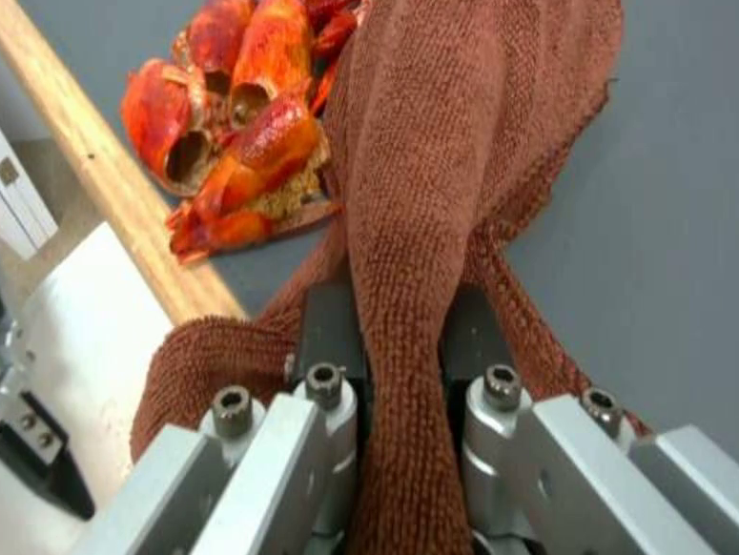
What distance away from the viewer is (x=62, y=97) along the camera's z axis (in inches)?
6.50

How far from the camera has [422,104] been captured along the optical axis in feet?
0.348

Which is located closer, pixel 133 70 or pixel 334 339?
pixel 334 339

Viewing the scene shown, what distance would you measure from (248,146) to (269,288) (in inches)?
1.29

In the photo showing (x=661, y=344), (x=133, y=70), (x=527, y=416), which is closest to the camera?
(x=527, y=416)

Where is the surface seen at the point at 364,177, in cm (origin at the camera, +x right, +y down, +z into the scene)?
(-0.1, -1.7, 10.5)

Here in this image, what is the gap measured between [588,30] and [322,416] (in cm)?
12.0

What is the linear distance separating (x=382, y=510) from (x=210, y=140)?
104 mm

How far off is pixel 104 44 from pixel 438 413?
0.581 feet

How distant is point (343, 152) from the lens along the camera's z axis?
0.457 ft

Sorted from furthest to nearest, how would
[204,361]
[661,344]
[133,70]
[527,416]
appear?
1. [133,70]
2. [661,344]
3. [204,361]
4. [527,416]

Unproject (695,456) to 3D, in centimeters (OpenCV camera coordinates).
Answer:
(5.0, 2.1, 7.4)

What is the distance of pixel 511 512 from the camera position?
8.7cm

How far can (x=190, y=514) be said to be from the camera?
0.070m

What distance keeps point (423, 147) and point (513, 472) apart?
2.09 inches

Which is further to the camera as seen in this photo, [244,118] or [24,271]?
[24,271]

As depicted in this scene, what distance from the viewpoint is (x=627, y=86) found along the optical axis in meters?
0.176

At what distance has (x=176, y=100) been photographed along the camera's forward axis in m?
0.146

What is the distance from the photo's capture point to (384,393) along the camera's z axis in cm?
8.9

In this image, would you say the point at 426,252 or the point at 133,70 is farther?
the point at 133,70

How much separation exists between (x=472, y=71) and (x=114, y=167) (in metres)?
0.119

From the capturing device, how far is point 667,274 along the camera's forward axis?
13.7 cm

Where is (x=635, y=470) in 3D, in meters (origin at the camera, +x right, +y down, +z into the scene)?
(0.037, 0.020, 0.068)
